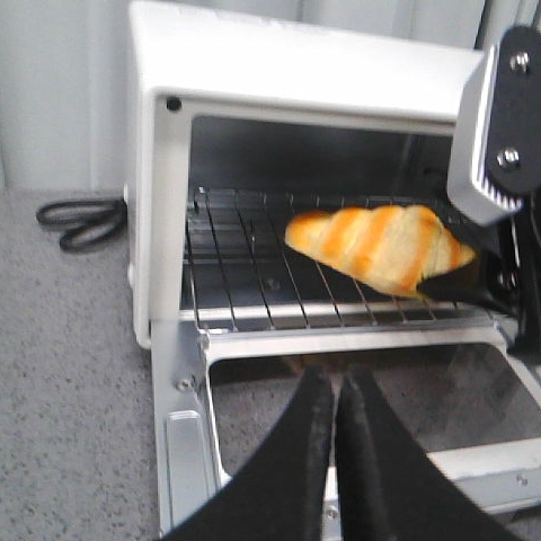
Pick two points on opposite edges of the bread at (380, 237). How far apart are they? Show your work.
Real size ≈ 6.1 cm
Edge pixels: (380, 206), (380, 291)
Apparent size = 291 − 206 = 85 px
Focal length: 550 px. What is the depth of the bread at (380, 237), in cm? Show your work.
Distance = focal length × real size / apparent size = 550 × 6.1 / 85 = 39.5 cm
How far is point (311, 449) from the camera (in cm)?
8.0
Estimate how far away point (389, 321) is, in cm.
43.0
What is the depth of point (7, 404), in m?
0.349
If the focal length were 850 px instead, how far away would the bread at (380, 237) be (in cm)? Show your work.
Distance = focal length × real size / apparent size = 850 × 6.1 / 85 = 61.0 cm
